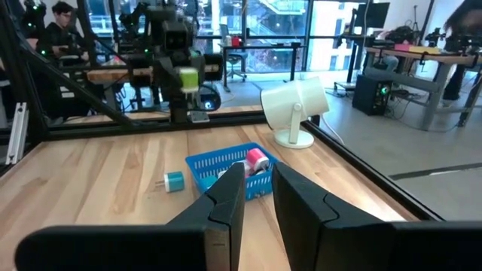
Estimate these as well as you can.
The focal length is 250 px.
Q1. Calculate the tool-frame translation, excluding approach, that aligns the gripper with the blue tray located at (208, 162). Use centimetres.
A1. Left 7.1 centimetres / down 16.1 centimetres.

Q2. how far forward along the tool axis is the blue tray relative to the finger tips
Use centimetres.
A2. 32.1 centimetres.

